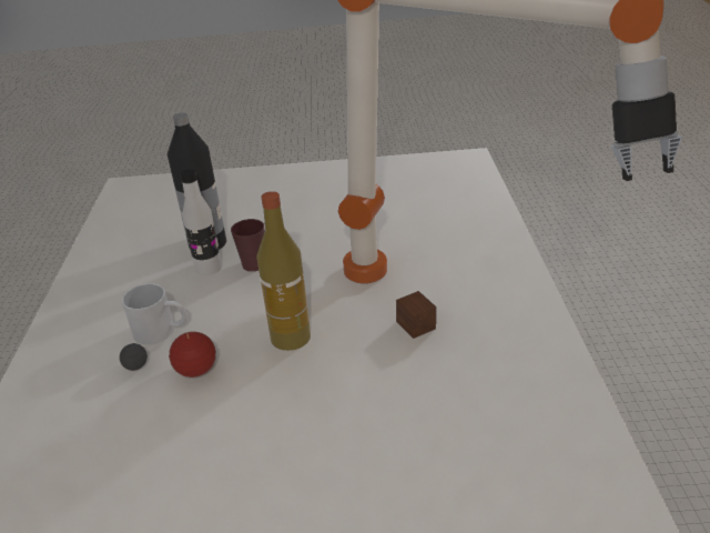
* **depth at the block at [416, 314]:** 1.2m
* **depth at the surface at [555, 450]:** 1.0m
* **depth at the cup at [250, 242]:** 1.4m
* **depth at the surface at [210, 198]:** 1.4m
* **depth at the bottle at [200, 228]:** 1.4m
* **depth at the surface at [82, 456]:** 1.0m
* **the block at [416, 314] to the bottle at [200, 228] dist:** 0.5m
